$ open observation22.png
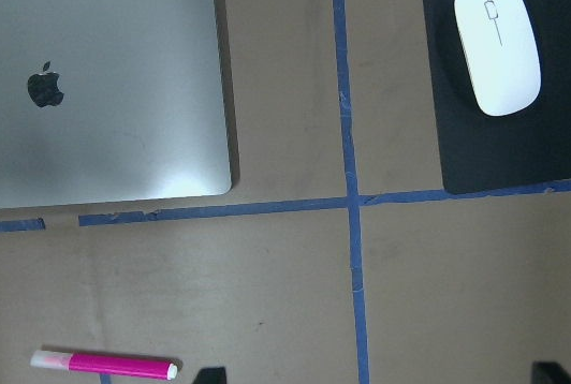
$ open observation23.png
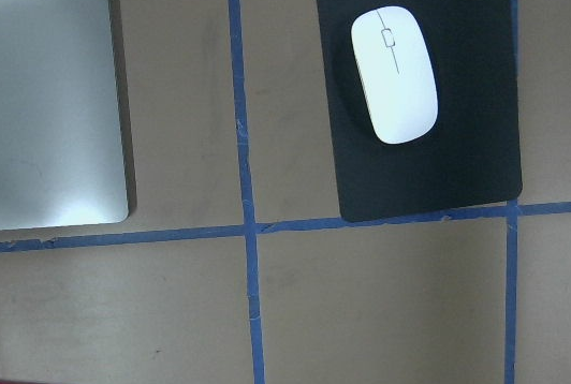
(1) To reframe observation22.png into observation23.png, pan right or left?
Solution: right
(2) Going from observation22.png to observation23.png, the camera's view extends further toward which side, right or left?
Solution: right
